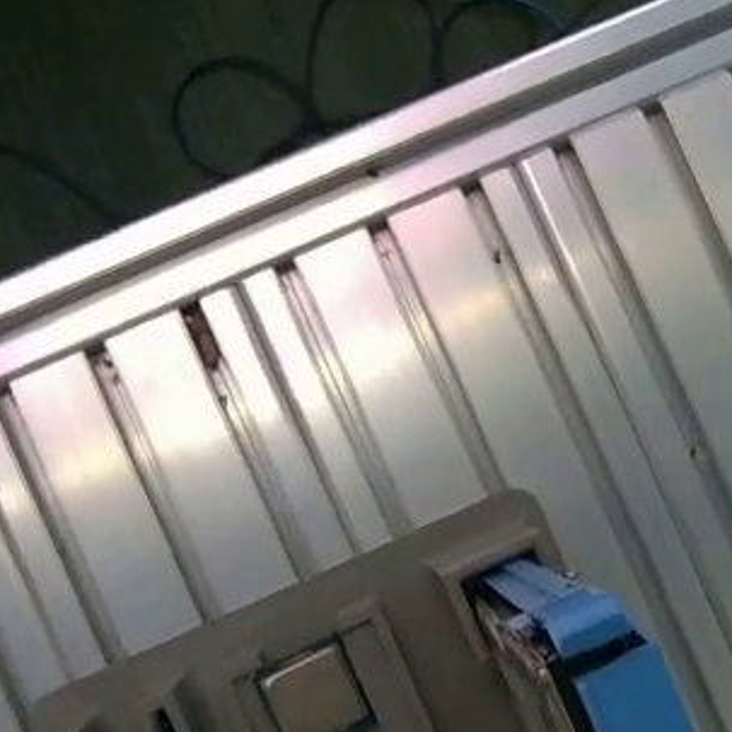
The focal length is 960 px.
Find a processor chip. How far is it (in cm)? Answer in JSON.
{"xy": [315, 699], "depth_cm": 35.1}
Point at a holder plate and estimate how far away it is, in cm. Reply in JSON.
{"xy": [177, 716], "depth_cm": 33.4}
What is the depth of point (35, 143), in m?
1.201
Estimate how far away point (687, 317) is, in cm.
37.8
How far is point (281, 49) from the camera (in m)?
1.216
